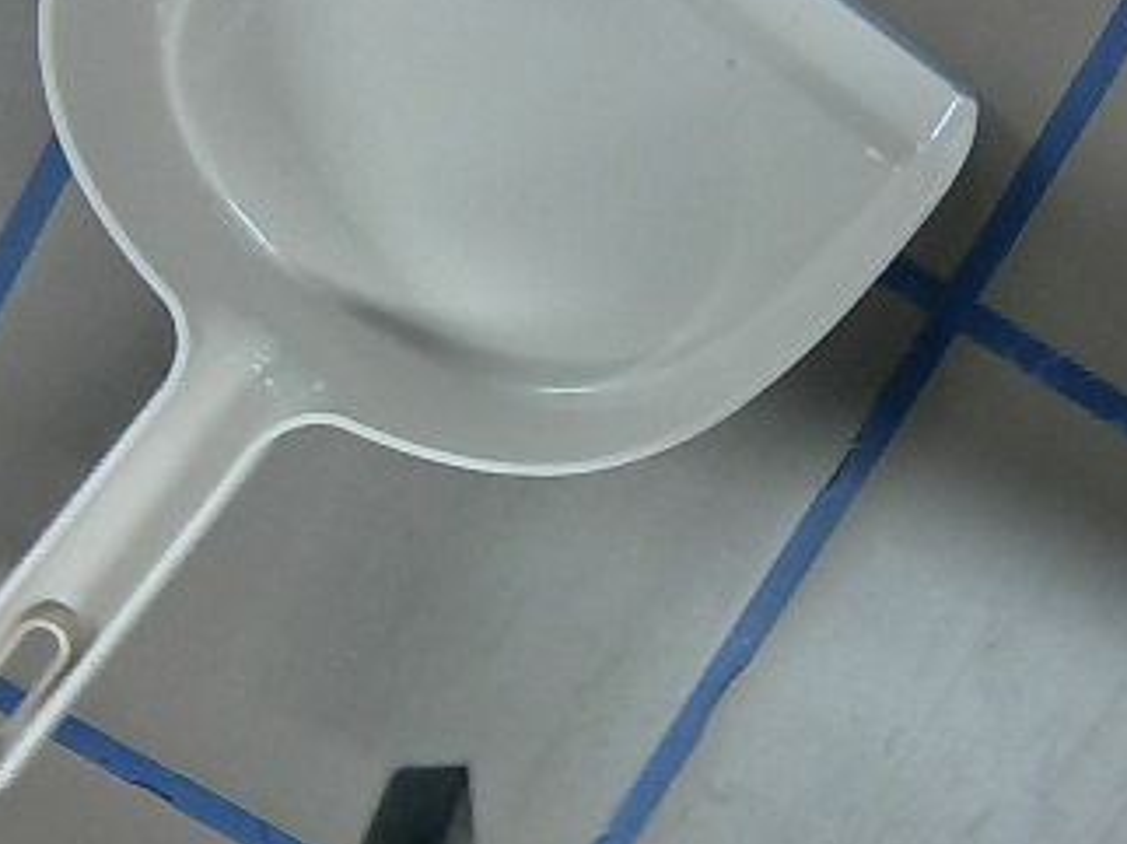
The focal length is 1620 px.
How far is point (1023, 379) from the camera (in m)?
0.490
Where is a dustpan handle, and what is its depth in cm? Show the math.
Position in the image: (152, 495)
Edges: (38, 540), (134, 616)
Size in pixels = sqrt((134 - 38)**2 + (616 - 540)**2) = 122 px
Actual size ~ 3.2 cm
Depth = focal length * actual size / size in pixels = 1620 * 3.2 / 122 = 42.5 cm
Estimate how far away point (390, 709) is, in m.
0.491
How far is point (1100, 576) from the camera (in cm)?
49.8
